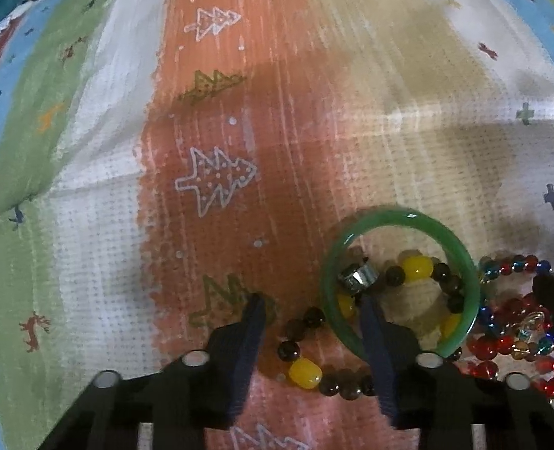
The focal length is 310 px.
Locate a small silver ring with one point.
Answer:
(358, 277)

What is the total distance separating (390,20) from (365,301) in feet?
0.626

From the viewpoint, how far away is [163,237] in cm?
14.6

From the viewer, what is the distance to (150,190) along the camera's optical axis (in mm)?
153

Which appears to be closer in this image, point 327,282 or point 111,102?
point 327,282

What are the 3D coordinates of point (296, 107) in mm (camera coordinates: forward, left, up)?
(157, -9, 63)

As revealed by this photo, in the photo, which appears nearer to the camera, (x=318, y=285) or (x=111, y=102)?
(x=318, y=285)

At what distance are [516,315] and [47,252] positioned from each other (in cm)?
26.5

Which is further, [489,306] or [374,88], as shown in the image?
[374,88]

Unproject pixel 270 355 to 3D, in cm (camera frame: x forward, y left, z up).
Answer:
(12.7, 0.4, -5.7)

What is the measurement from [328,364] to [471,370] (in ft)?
0.238

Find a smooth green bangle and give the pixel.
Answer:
(466,268)

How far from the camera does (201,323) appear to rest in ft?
0.436

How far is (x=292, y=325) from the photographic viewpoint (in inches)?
5.12

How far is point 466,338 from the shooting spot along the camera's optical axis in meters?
0.120

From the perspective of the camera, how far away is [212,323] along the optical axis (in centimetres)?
13.3

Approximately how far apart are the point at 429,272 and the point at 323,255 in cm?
5.1

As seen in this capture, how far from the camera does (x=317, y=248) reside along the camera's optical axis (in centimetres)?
14.0

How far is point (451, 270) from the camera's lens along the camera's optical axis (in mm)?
129
